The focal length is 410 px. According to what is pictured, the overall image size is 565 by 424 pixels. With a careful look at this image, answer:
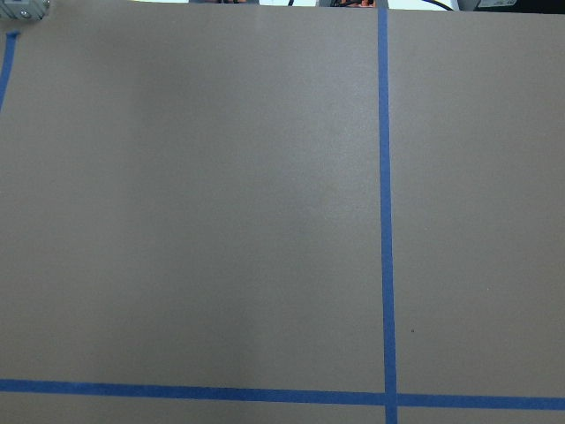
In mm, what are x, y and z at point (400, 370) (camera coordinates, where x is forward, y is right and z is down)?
(353, 102, 139)

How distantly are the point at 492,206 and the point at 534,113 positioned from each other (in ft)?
0.377

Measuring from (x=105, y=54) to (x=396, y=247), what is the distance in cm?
36.3

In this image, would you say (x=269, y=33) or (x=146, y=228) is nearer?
(x=146, y=228)

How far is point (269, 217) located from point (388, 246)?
0.378ft

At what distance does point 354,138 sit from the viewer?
410mm

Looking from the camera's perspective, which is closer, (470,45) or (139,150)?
(139,150)

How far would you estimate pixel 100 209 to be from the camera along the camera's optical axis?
0.390 meters

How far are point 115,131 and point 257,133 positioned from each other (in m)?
0.144

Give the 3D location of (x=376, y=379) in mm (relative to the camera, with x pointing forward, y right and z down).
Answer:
(351, 81, 146)

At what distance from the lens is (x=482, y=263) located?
0.377 metres

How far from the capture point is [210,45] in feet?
1.438

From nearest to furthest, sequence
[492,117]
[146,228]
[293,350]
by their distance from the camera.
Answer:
[293,350]
[146,228]
[492,117]

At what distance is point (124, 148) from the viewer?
1.334 feet

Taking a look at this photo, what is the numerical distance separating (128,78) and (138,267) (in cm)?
20.0

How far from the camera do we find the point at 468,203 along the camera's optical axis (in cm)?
39.3

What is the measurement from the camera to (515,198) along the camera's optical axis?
1.294ft

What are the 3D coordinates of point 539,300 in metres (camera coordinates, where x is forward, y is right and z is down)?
(0.369, 0.233, 0.082)

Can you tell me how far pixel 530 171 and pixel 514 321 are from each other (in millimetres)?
148

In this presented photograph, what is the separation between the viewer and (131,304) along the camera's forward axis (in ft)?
1.205

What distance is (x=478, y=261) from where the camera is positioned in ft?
1.240

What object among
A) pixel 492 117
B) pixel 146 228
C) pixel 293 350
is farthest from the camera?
pixel 492 117

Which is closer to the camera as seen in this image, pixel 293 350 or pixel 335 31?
pixel 293 350
